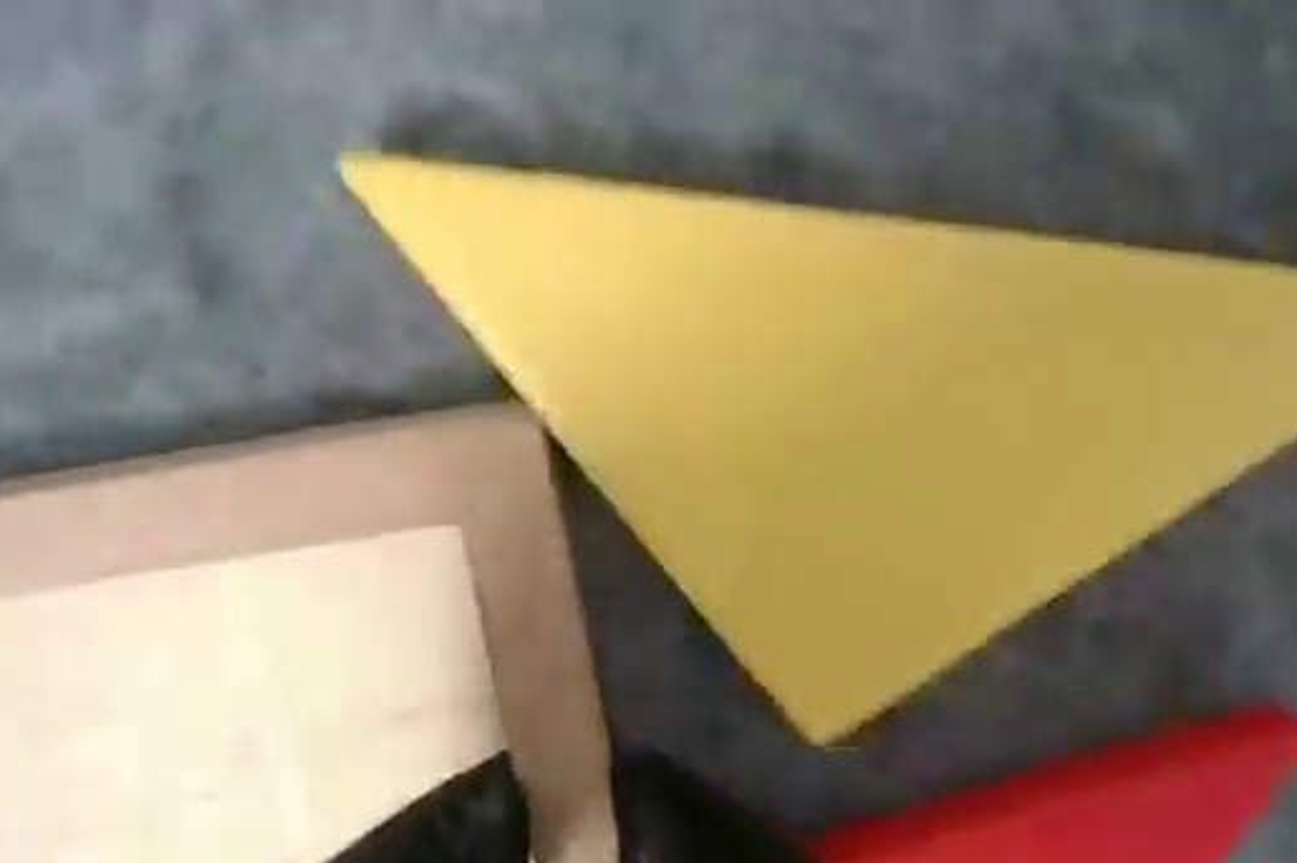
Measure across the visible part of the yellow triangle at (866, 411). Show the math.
Actual span ≈ 4.4 cm
Edge pixels: (826, 737), (891, 221)
Span in pixels = √((891 − 826)² + (737 − 221)²) = 520 px
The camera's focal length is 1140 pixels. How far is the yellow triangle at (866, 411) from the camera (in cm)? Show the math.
Depth = focal length × actual span / span in pixels = 1140 × 4.4 / 520 = 9.6 cm
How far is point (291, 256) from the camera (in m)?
0.110
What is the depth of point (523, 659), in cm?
11.2
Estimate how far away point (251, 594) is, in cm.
11.9
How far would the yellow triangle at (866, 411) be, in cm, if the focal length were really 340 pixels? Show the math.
Depth = focal length × actual span / span in pixels = 340 × 4.4 / 520 = 2.9 cm
